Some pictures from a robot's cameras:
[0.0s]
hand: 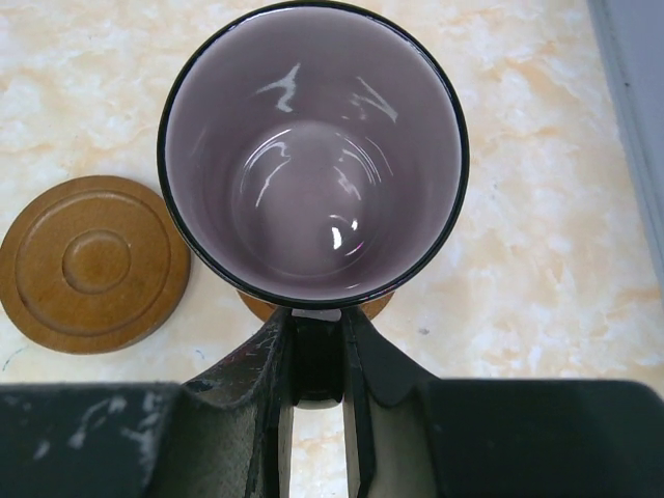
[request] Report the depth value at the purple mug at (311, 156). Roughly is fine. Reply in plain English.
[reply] The purple mug at (311, 156) has a depth from the camera of 15 centimeters.
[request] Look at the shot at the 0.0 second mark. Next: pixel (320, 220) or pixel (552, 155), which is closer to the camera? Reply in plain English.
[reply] Measured from the camera, the closer of pixel (320, 220) and pixel (552, 155) is pixel (320, 220).
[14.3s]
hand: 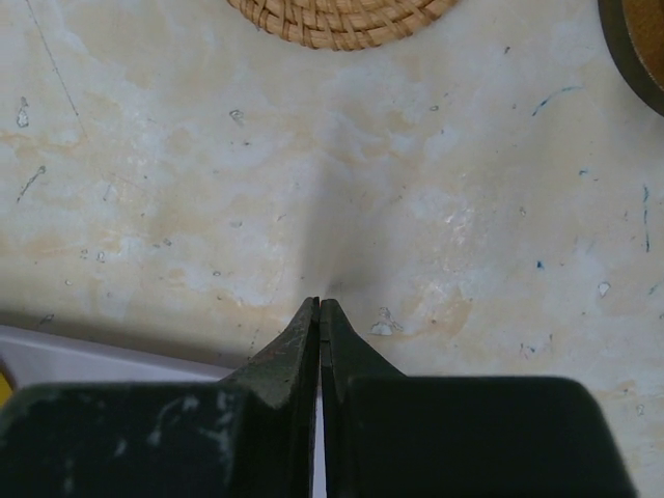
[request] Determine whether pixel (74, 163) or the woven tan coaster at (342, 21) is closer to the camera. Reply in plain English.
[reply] Between pixel (74, 163) and the woven tan coaster at (342, 21), the one more in the foreground is the woven tan coaster at (342, 21).
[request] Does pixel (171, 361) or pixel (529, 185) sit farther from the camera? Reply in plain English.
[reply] Of pixel (171, 361) and pixel (529, 185), the one sitting further away is pixel (171, 361).
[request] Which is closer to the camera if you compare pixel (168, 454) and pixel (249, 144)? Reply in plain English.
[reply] When pixel (168, 454) and pixel (249, 144) are compared by distance to the camera, the closer is pixel (168, 454).
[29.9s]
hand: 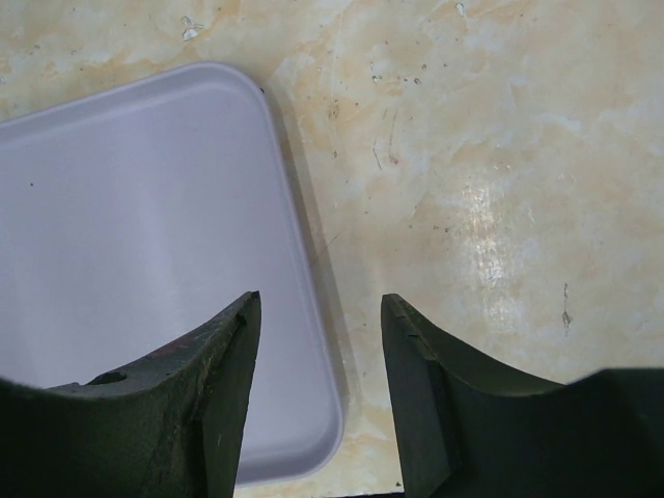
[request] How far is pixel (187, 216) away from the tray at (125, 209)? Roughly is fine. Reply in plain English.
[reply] Between pixel (187, 216) and the tray at (125, 209), the distance is 4 centimeters.
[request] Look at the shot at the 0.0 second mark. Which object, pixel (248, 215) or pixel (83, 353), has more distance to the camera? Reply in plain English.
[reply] Between pixel (248, 215) and pixel (83, 353), the one lying at greater depth is pixel (83, 353).
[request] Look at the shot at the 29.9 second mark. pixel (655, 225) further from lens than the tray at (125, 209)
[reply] No
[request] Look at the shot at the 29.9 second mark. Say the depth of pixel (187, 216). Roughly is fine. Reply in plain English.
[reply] The camera sees pixel (187, 216) at a depth of 22 centimeters.
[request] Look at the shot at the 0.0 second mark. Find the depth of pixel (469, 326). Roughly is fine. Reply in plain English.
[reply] The range from the camera to pixel (469, 326) is 26 centimeters.
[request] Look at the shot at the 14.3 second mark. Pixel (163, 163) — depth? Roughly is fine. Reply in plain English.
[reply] The distance from the camera to pixel (163, 163) comes out to 15 centimeters.
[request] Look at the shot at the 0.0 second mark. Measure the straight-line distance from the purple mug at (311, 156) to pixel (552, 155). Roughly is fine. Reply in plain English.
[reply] The segment joining the purple mug at (311, 156) and pixel (552, 155) has a length of 22 centimeters.
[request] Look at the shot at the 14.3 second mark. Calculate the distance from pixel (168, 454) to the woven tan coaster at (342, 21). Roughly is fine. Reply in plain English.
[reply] Measured in 3D, the distance from pixel (168, 454) to the woven tan coaster at (342, 21) is 13 centimeters.
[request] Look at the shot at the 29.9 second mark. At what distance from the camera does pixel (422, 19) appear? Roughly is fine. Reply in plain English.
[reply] Pixel (422, 19) has a depth from the camera of 20 centimeters.
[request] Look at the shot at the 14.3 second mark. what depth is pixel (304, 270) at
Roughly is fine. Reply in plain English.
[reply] Measured from the camera, pixel (304, 270) is 15 centimeters away.
